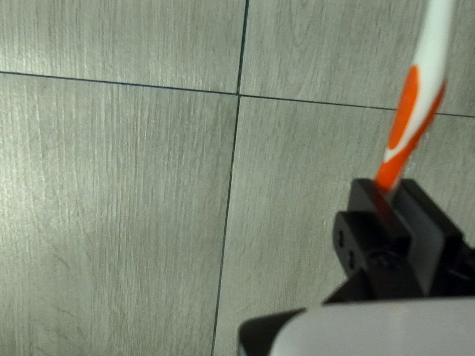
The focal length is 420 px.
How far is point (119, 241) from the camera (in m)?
0.366
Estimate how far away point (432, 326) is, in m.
0.078
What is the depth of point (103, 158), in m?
0.339
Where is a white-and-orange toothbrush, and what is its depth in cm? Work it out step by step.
Location: (424, 84)
Endpoints: (402, 92), (440, 103)
Span in the image = √((440 - 402)² + (103 - 92)²) = 40 px
True span ≈ 1.1 cm
Depth = focal length · true span / span in the image = 420 · 1.1 / 40 = 11.6 cm
